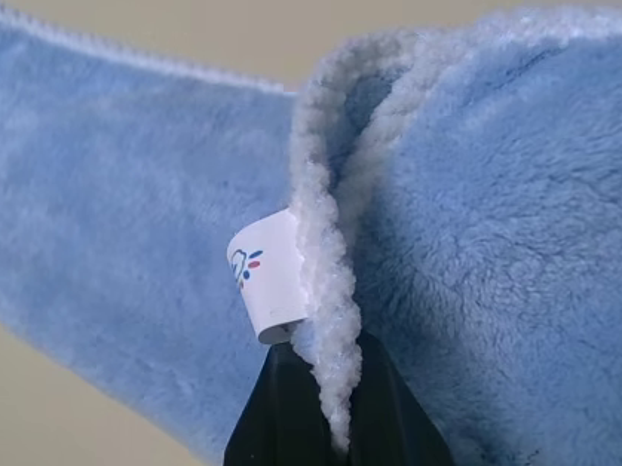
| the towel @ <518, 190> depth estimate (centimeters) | 15.2 |
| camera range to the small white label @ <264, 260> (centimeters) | 13.3 |
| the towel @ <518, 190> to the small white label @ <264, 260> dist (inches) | 2.8 |
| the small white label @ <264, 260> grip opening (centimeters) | 1.4 |
